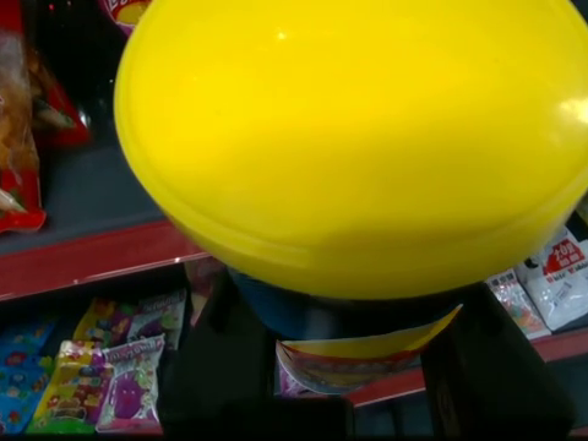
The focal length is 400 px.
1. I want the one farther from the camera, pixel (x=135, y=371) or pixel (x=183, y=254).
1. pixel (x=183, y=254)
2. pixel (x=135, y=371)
2.
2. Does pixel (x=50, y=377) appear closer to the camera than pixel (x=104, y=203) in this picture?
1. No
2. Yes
1.
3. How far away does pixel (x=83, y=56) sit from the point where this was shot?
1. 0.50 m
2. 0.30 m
1.
